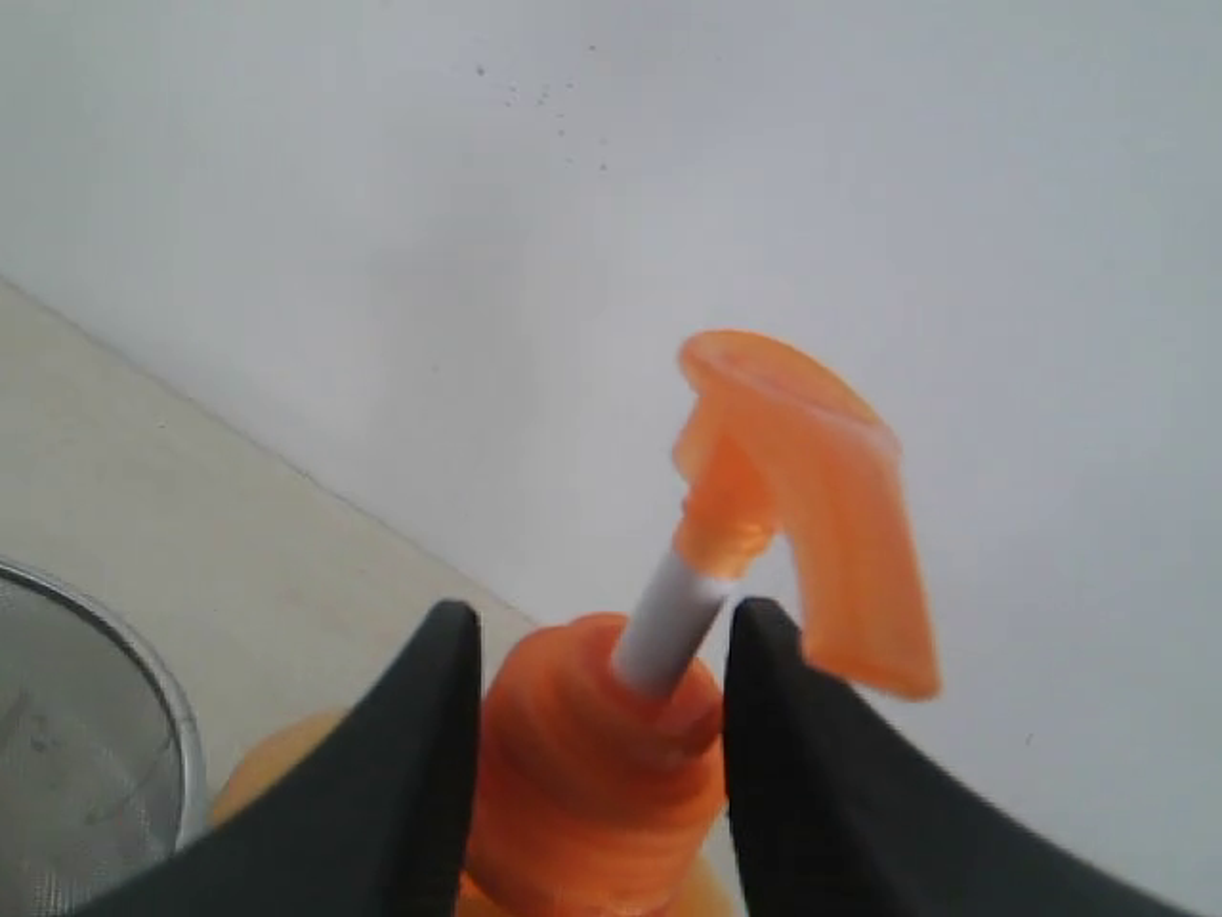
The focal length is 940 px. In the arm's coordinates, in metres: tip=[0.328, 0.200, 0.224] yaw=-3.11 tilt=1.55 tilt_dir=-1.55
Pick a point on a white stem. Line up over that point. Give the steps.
White stem: pixel (671, 621)
Going straight down, the gripper lands at: (602, 670)
Offset right in the image ~ 0.005 m
Offset up in the image ~ 0.000 m
Image right, in the arm's axes = (cos(yaw), sin(yaw)) = (cos(-3.11), sin(-3.11)) = (-1.000, -0.032)
Image up, in the arm's axes = (-sin(yaw), cos(yaw)) = (0.032, -1.000)
Move = offset right * image right + offset up * image up = 0.005 * (-1.000, -0.032) + 0.000 * (0.032, -1.000) = (-0.005, 0.000) m
New position = tip + move = (0.328, 0.200) + (-0.005, 0.000) = (0.323, 0.200) m
Distance to move = sqrt((-0.005)**2 + 0.000**2) = 0.005 m
Lined up already (within 0.02 m)? 0.005 < 0.02, so yes
